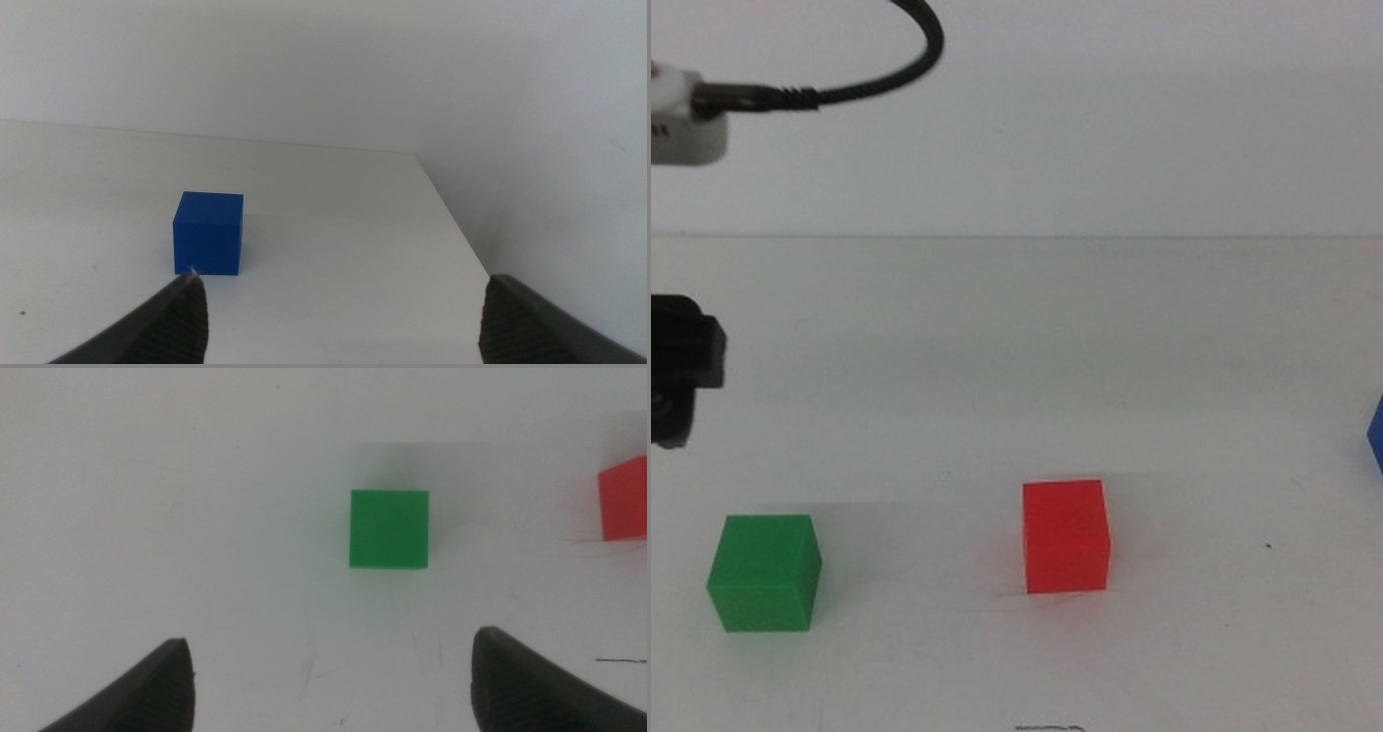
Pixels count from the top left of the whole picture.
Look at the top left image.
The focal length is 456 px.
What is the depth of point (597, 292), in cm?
46.7
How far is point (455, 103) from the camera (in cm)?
63.7
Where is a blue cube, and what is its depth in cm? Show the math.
Location: (210, 232)
Edges: (204, 274), (208, 191)
Apparent size = sqrt((208 - 204)^2 + (274 - 191)^2) = 83 px
Real size ≈ 7.2 cm
Depth = focal length * real size / apparent size = 456 * 7.2 / 83 = 39.6 cm
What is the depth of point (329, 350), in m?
0.324
